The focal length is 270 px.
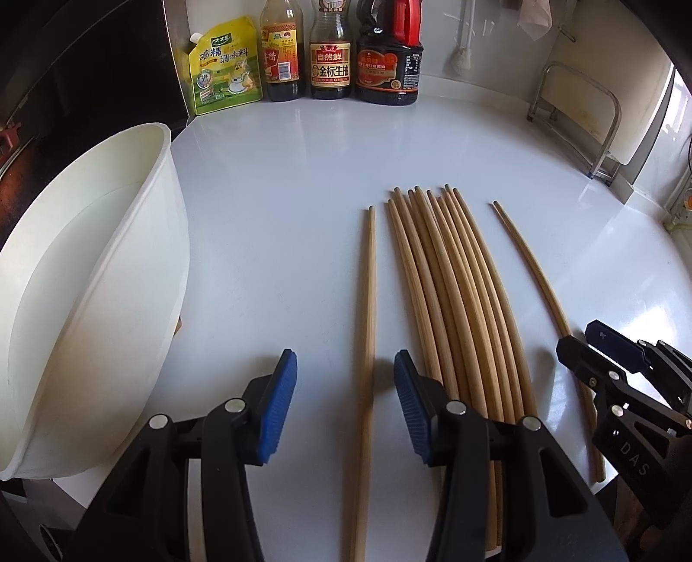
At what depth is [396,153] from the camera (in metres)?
0.234

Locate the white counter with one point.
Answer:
(281, 194)

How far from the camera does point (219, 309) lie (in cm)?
14.3

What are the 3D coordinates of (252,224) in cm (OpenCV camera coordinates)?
(-6.7, -4.7, 17.8)

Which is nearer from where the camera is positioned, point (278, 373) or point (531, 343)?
point (278, 373)

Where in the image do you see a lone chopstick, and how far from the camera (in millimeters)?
(365, 367), 126 millimeters

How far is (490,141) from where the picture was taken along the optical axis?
272mm

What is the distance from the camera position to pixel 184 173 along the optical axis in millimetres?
227

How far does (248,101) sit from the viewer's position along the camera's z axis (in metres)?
0.338

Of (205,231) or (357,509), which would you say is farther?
(205,231)

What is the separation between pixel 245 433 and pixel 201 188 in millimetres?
222

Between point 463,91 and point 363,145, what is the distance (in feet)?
1.065

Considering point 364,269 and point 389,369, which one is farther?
point 364,269

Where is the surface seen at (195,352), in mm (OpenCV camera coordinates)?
(-84, 35, 128)

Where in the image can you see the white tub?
(93, 277)

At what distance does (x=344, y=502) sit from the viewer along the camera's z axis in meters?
0.091

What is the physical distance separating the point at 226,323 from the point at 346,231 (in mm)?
96

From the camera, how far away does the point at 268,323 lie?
0.139m

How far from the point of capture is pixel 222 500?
40 millimetres

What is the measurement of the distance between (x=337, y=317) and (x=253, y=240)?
8.1cm
